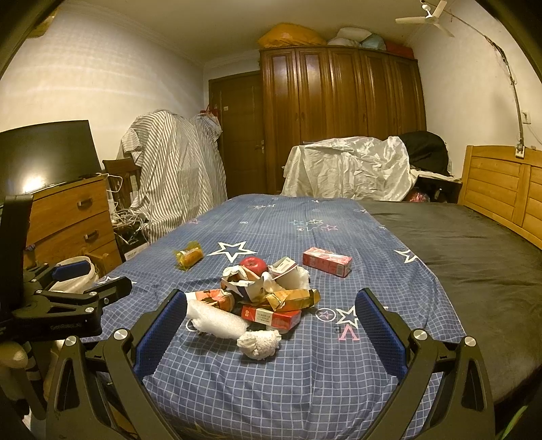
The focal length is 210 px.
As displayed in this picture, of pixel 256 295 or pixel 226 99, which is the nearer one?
pixel 256 295

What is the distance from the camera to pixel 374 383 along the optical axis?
0.202m

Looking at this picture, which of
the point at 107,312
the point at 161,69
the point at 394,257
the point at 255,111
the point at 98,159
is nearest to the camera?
the point at 107,312

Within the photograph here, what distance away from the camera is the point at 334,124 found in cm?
187.9

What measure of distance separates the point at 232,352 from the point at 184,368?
79mm

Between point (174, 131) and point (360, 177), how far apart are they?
156.8 centimetres

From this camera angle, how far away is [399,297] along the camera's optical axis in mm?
377

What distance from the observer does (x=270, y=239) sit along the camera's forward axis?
0.714 metres

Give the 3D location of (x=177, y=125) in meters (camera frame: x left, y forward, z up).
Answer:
(0.807, 1.525, 0.929)

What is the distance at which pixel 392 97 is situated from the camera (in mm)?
1630

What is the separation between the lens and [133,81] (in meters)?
1.208

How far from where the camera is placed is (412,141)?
1431mm

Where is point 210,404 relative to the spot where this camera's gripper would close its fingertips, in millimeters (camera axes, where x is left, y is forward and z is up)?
(75, 58, -178)

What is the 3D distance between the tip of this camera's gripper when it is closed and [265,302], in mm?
228

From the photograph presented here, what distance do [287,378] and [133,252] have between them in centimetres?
122.7

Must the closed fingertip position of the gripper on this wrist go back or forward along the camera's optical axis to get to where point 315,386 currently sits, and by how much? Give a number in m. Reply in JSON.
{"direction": "forward", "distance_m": 0.087}

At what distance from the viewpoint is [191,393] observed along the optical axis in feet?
0.653

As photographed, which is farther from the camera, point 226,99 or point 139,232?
point 226,99

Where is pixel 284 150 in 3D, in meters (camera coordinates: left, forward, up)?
(-0.148, 2.075, 0.853)

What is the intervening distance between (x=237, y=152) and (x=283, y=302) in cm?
264.4

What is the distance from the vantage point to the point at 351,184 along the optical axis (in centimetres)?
153.6

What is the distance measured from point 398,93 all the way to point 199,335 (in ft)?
8.649

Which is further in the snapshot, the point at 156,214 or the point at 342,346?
the point at 156,214

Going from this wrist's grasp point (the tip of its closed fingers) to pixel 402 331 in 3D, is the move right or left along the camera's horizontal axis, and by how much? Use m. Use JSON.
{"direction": "right", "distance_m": 0.058}

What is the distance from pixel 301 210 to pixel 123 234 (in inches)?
42.49

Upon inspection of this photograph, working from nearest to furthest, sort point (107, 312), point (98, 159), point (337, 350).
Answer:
1. point (337, 350)
2. point (107, 312)
3. point (98, 159)

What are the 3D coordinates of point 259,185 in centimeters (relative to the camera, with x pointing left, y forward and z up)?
(14.1, 274.6, 62.6)
